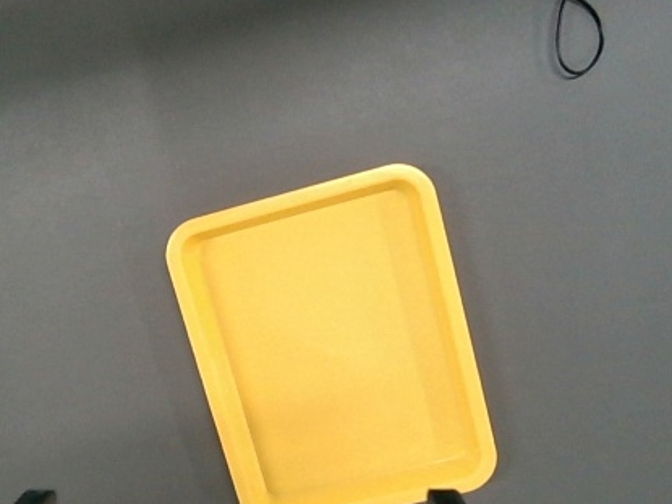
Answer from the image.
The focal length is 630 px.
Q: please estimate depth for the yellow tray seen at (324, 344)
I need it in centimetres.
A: 64.1
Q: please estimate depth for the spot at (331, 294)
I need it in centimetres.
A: 63.6
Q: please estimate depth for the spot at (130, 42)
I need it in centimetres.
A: 61.5
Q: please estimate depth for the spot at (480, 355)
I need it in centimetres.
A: 64.6
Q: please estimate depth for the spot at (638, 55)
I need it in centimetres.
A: 61.9
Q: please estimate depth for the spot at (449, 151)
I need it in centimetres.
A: 62.6
